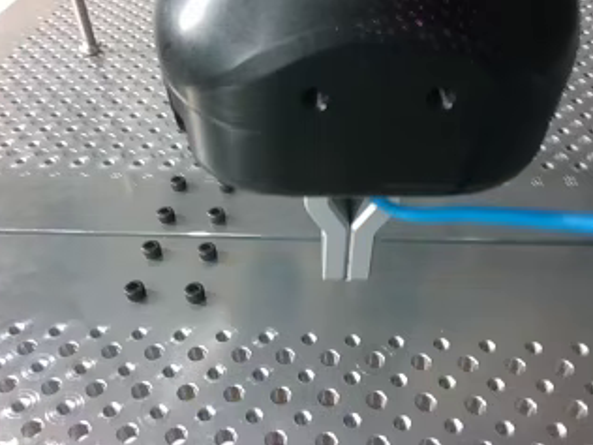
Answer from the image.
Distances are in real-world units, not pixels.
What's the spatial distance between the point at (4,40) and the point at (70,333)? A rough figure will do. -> 39 cm
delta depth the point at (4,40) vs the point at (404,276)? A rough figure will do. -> 25 cm
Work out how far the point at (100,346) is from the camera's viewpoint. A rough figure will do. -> 26 cm
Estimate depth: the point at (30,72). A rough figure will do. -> 49 cm
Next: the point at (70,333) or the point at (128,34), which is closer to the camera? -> The point at (70,333)
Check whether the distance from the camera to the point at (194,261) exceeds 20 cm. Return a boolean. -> True
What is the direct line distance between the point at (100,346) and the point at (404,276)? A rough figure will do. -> 15 cm
